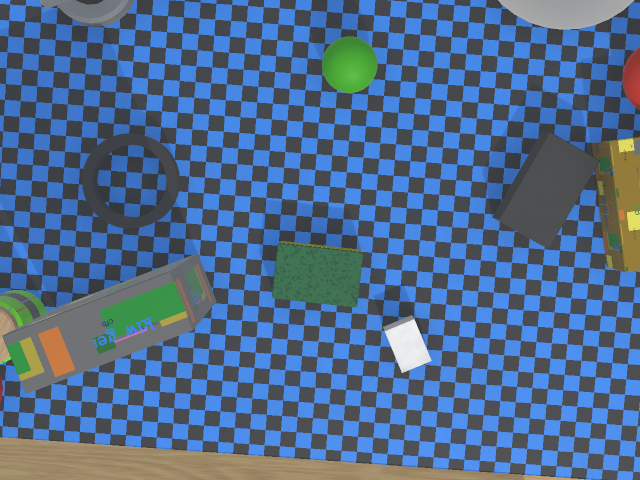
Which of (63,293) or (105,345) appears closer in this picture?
(105,345)

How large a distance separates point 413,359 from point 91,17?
18.85 inches

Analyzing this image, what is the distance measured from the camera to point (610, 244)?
109.2cm

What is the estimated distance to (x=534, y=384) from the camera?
1129 millimetres

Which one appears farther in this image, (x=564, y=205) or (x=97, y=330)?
(x=564, y=205)

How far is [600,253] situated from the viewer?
112.0cm

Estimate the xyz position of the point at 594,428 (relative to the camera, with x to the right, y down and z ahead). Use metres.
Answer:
(0.293, 0.201, 1.132)

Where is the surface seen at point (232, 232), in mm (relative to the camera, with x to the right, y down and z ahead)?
(-92, -8, 1119)

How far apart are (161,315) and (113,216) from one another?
21.4 cm

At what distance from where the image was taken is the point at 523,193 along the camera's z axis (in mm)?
1073

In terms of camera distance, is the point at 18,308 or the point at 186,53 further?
the point at 186,53

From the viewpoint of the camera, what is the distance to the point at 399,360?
3.598 feet

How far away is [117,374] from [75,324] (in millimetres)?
224

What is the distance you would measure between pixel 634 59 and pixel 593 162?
0.110 metres

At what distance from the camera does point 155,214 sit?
1094 millimetres

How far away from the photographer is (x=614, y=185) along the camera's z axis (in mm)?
1047

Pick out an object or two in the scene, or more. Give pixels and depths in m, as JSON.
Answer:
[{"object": "block", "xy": [407, 343], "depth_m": 1.096}]

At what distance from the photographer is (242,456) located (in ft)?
5.725
